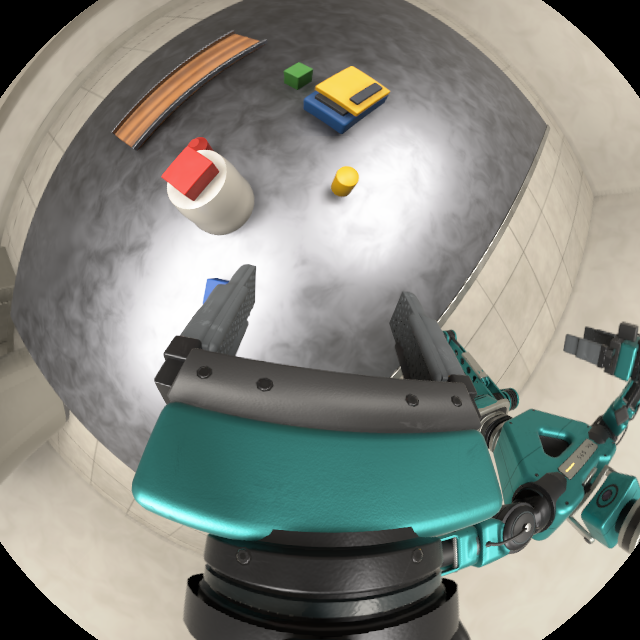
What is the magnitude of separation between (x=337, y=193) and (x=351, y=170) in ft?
0.18

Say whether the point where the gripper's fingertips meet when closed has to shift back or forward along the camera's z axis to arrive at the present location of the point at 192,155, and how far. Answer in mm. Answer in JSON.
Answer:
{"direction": "forward", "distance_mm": 45}

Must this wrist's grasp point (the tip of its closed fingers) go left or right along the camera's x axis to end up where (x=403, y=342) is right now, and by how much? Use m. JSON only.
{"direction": "right", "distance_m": 0.045}

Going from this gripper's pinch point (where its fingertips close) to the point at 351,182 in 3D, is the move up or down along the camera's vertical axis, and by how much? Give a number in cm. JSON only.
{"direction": "up", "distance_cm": 19.8}

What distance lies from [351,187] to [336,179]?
0.03 metres

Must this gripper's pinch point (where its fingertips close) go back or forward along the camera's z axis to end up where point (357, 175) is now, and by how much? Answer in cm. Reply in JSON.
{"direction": "forward", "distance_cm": 16.6}

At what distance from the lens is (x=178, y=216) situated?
13.75 inches

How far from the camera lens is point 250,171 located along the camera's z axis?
1.146 ft

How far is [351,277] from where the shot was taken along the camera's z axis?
405mm

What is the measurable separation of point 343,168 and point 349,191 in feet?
0.15

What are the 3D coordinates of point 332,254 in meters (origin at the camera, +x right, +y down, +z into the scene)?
(0.022, -0.113, 0.394)

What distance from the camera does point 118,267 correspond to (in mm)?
349

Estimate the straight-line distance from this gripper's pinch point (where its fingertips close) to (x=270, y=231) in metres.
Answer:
0.28

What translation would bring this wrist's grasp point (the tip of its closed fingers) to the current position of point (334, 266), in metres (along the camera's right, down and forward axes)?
(0.020, -0.077, 0.246)

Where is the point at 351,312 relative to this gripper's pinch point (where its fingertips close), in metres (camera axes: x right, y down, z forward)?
(0.051, 0.003, 0.265)

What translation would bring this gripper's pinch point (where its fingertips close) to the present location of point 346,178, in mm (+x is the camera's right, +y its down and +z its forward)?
(36, -202, 163)

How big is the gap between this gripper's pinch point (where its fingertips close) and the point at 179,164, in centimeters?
24.1

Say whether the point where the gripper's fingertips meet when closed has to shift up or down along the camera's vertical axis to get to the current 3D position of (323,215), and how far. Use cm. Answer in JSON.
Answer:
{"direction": "up", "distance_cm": 16.5}

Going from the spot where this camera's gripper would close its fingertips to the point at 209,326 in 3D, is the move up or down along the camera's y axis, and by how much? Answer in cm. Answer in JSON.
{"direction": "down", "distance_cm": 1.9}

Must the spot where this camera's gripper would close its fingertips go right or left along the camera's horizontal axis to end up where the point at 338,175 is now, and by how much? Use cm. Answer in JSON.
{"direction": "right", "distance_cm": 2.4}
